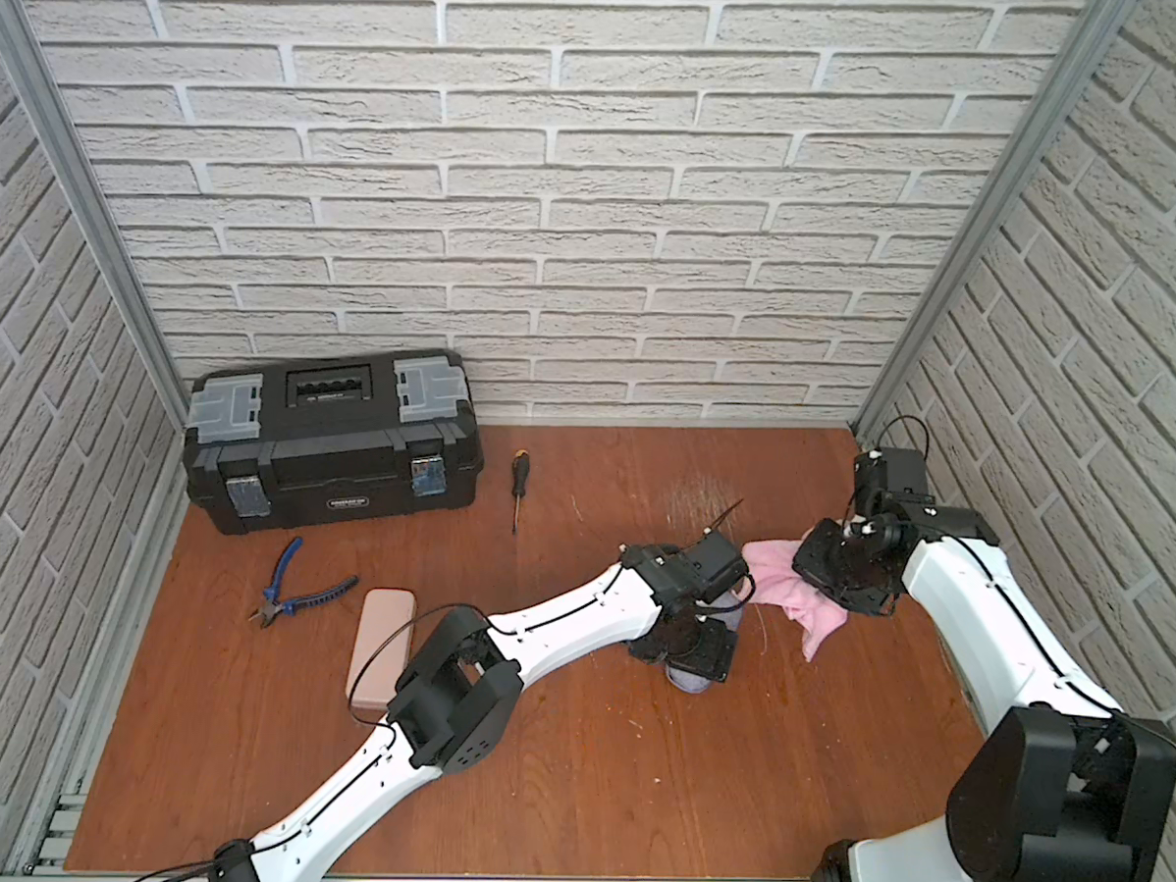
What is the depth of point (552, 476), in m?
1.16
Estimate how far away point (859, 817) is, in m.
0.83
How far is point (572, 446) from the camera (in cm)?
121.2
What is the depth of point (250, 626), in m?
0.98
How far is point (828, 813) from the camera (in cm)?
83.8
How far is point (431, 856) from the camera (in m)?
0.80
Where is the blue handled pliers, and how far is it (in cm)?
(273, 605), 98.4 cm
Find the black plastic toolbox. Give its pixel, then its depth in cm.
(390, 435), 97.4 cm
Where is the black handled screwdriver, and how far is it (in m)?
(518, 473), 1.142 m
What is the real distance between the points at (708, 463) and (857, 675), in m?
0.40
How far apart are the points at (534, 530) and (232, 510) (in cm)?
44.3
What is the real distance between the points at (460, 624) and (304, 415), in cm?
50.4
